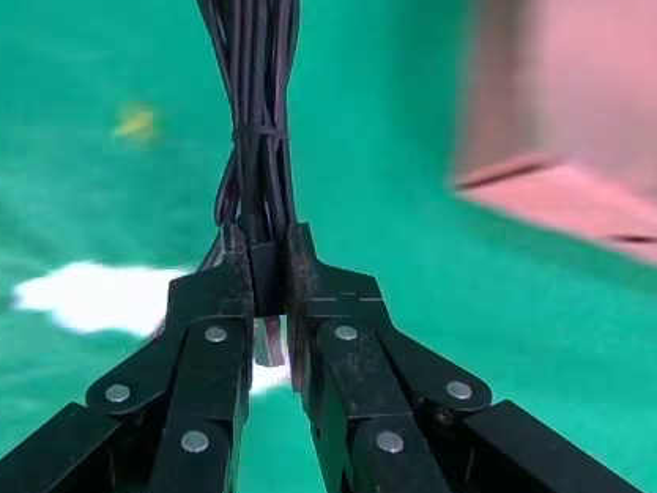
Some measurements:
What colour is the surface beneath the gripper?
The surface is green.
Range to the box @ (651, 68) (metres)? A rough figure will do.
0.42 meters
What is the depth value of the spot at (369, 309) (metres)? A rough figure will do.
0.12 meters
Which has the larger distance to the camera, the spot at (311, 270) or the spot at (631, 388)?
the spot at (631, 388)
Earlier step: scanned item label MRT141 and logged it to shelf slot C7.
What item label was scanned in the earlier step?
MRT141
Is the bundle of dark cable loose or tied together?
Tied together
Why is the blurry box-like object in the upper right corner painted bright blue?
It isn't blue; the box-like object in the upper right is pinkish.
